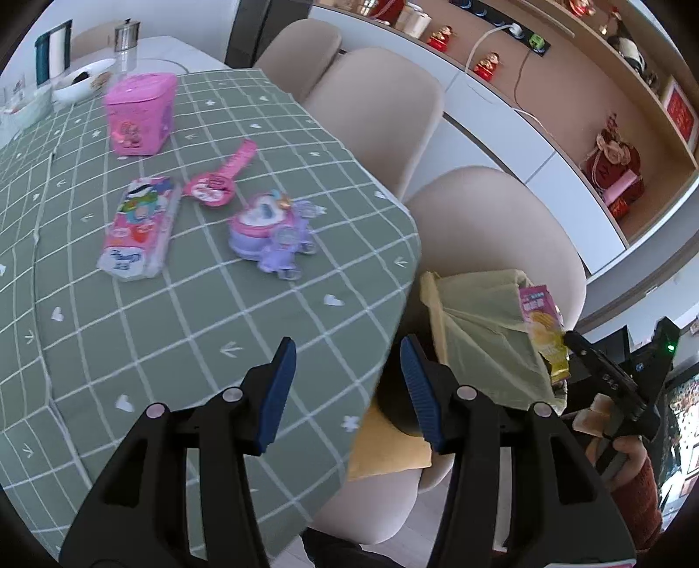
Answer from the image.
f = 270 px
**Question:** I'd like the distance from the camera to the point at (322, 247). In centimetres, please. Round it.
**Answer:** 27 cm

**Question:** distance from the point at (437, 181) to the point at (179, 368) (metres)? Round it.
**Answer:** 0.37 m

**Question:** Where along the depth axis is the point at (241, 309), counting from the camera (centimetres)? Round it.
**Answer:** 20 cm

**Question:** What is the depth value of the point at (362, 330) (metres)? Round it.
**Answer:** 0.24 m

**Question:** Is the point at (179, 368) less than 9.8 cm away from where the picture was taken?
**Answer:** nope

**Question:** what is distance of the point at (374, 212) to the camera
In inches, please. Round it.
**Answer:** 13 in

